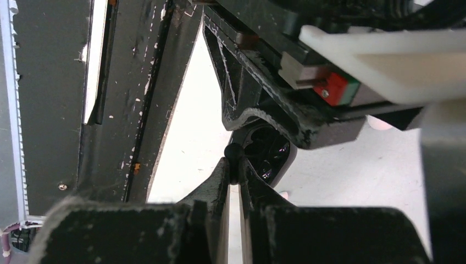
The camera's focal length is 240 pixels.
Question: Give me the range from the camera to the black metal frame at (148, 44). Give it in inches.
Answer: 9.1 in

